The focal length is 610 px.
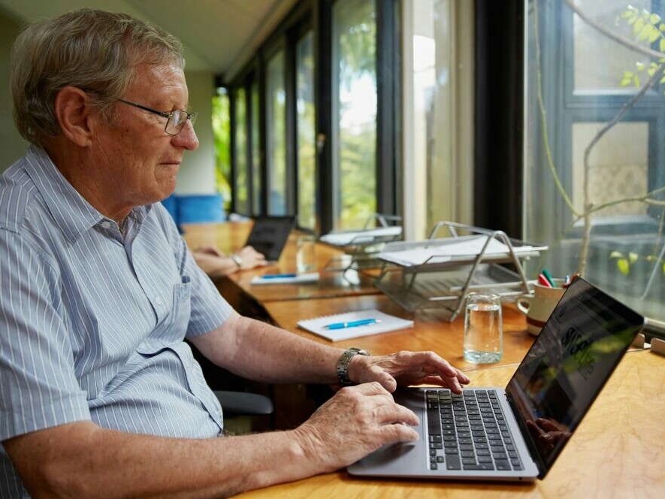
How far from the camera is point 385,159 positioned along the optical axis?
303 cm

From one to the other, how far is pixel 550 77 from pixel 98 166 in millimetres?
1381

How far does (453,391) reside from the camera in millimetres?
1051

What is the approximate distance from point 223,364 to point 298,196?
10.5ft

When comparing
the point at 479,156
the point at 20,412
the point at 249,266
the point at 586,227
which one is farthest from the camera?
the point at 249,266

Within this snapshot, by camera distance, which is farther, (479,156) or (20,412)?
(479,156)

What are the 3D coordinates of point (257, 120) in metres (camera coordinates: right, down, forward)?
(-0.68, -1.16, 5.46)

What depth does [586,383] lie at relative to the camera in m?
0.75

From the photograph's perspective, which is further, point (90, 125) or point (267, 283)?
point (267, 283)

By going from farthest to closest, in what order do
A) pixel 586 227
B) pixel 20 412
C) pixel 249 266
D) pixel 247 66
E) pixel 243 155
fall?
pixel 243 155
pixel 247 66
pixel 249 266
pixel 586 227
pixel 20 412

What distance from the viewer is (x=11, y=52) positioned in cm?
112

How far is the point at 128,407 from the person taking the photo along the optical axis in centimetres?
106

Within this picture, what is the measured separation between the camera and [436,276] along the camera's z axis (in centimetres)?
183

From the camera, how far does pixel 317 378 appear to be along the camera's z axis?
1.27 m

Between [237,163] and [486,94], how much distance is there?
434cm

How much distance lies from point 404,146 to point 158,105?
1.32 m

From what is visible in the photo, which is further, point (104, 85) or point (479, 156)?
point (479, 156)

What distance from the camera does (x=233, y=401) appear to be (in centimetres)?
141

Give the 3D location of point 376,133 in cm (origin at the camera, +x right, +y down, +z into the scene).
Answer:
(22, -58, 305)

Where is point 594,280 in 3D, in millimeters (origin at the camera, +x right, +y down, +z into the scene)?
(726, 86, 1672)

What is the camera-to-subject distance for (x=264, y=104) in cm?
501

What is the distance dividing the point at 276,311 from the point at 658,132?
1.10 meters

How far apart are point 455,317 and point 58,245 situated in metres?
1.02
